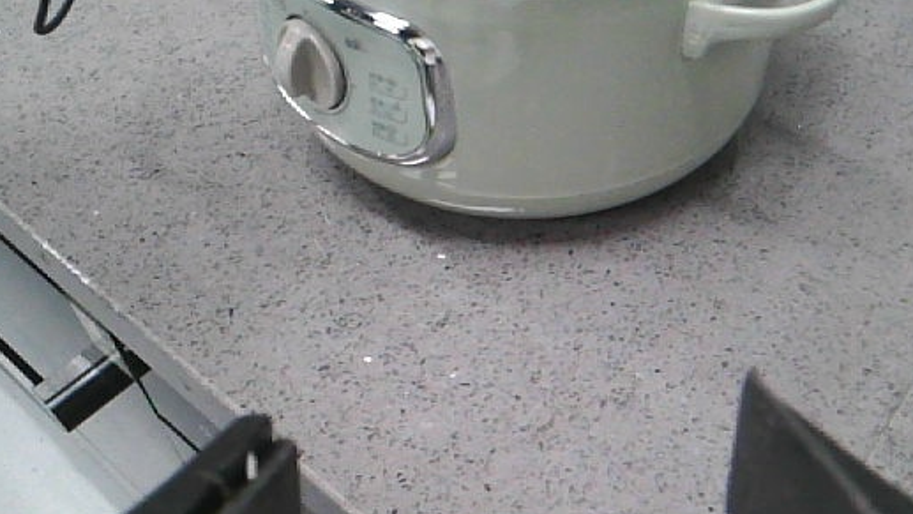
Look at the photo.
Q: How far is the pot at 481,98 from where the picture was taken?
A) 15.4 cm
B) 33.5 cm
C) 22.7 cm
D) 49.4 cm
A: B)
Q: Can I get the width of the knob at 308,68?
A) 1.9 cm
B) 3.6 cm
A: B)
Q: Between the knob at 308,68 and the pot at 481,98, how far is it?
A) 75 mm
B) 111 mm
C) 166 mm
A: A)
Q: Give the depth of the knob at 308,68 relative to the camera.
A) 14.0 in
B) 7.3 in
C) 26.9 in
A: A)
